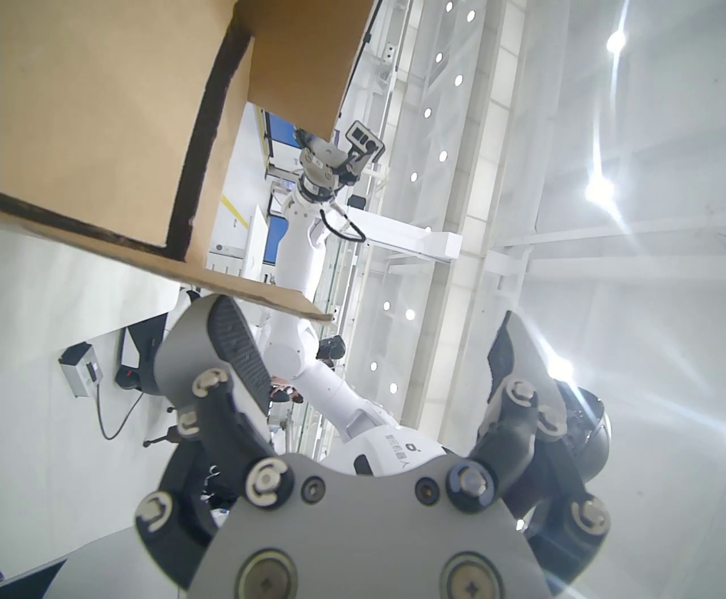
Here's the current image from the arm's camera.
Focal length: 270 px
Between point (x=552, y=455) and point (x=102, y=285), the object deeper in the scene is point (x=102, y=285).
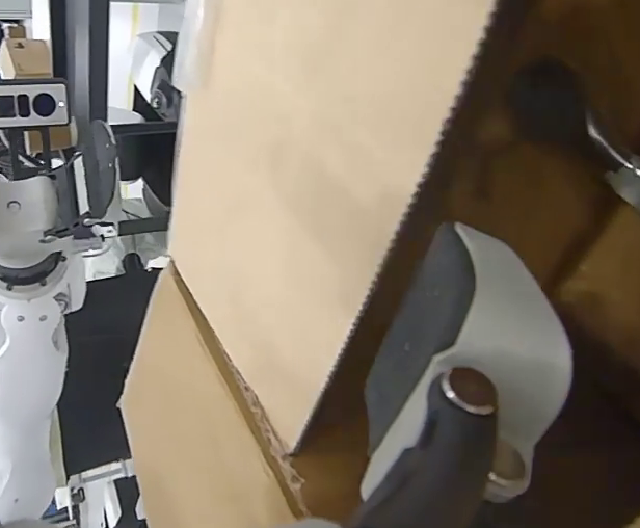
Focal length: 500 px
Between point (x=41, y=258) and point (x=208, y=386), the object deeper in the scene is point (x=41, y=258).
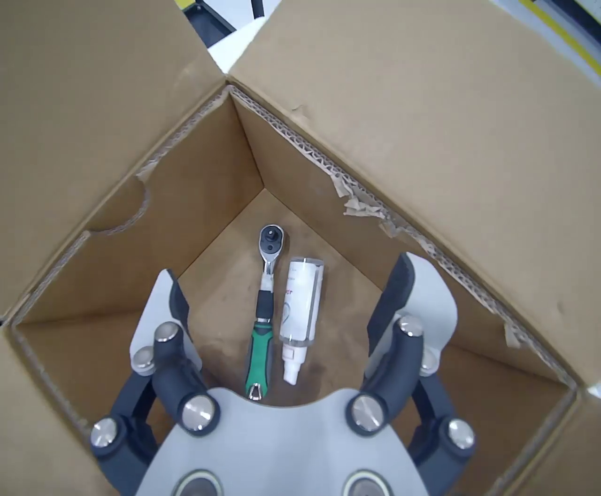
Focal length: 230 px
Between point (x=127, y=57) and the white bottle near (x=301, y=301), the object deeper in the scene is the white bottle near (x=301, y=301).
